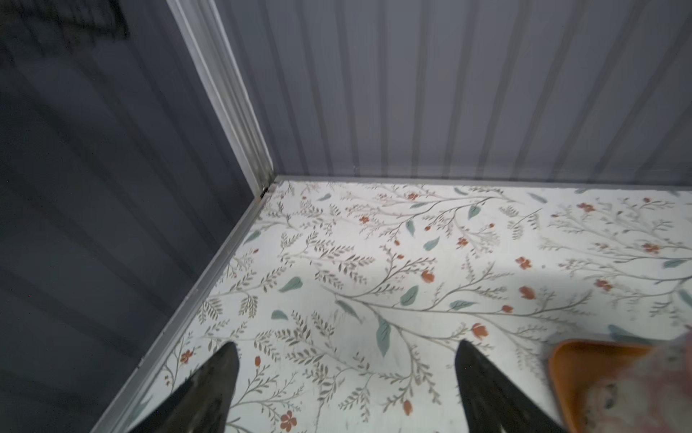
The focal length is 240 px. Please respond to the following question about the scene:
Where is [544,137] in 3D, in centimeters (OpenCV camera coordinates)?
(30.5, -11.4, 37.2)

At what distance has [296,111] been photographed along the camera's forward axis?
44.5 cm

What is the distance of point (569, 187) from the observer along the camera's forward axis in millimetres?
371

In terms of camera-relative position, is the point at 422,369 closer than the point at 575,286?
Yes

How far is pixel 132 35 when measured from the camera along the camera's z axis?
301 mm

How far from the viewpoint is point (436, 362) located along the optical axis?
9.24 inches

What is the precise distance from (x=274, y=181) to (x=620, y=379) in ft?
1.750

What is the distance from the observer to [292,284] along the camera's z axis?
317 millimetres

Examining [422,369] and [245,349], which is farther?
[245,349]

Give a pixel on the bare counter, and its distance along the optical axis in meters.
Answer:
(374, 262), 0.325 meters

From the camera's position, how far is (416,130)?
414 mm

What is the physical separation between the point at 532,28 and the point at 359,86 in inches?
9.01

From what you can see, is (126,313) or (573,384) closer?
(573,384)

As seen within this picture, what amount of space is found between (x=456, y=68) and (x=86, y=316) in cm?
53.9

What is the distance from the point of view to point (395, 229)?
36.0 centimetres

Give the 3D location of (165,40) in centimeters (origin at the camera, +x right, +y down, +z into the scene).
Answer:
(-25.4, -23.2, 34.2)

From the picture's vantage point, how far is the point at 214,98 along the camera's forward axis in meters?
0.420

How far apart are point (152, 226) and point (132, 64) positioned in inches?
7.58
